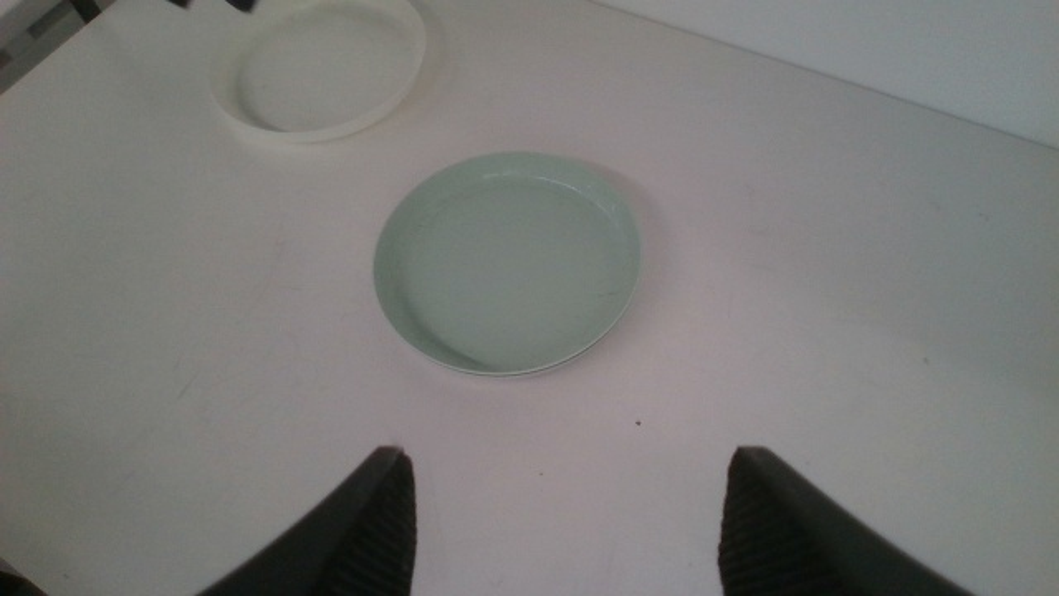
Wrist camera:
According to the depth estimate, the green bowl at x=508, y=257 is 53 centimeters from the camera.
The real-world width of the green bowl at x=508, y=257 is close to 18 centimeters.
